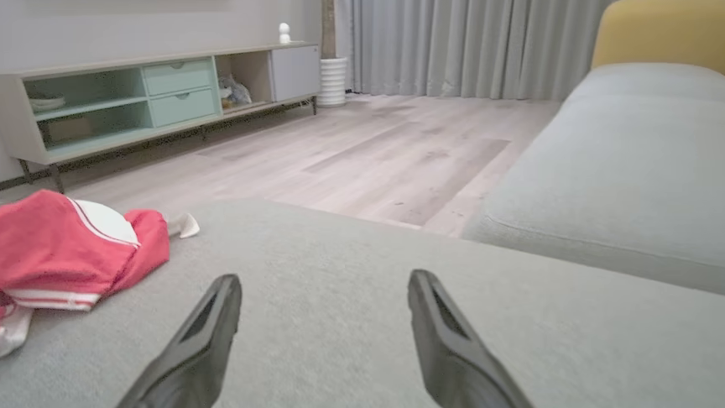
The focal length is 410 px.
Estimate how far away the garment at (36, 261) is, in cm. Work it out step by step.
True size ≈ 9.7 cm
Edges: (6, 205), (63, 310)
Size in pixels = √((63 − 6)² + (310 − 205)²) = 119 px
Distance = focal length × true size / size in pixels = 410 × 9.7 / 119 = 33.4 cm
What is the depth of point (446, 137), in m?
2.33
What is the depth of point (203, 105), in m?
2.27
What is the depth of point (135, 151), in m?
2.43
